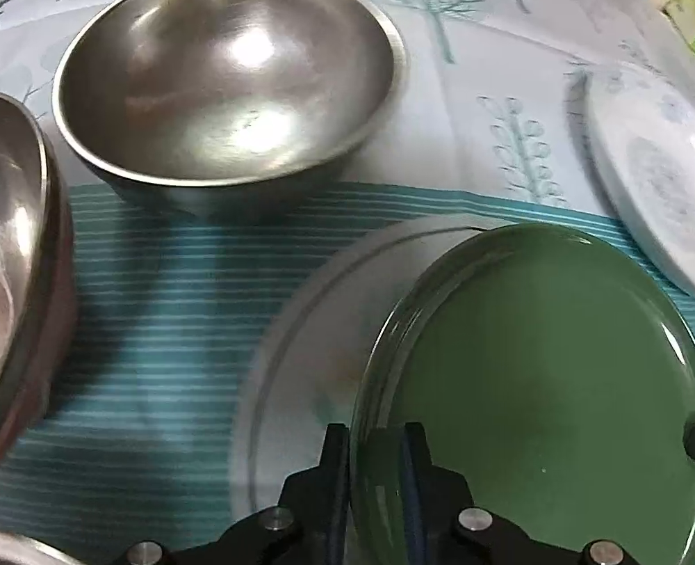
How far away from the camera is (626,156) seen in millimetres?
218

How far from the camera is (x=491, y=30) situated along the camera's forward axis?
0.770ft

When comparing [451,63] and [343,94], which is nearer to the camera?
[343,94]

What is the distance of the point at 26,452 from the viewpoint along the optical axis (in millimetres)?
111

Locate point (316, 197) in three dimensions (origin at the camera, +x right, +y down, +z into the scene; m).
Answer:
(-0.012, -0.033, 0.165)

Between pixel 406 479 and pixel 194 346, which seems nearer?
pixel 406 479

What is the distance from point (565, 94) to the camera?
0.749 feet

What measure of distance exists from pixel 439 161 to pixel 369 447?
0.418ft

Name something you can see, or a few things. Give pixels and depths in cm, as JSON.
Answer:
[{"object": "white plate", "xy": [295, 346], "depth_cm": 14.4}]

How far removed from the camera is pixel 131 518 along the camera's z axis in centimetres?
11.3

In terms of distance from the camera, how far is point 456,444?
0.414ft

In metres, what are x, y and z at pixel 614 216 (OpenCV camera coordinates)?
(0.146, -0.040, 0.201)

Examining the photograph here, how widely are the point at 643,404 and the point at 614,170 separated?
119 mm

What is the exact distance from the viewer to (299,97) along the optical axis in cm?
14.5

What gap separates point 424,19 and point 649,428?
0.250m

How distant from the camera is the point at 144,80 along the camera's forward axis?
126 millimetres

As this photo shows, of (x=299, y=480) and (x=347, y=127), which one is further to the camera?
(x=347, y=127)

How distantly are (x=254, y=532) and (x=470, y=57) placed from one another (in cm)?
24.8
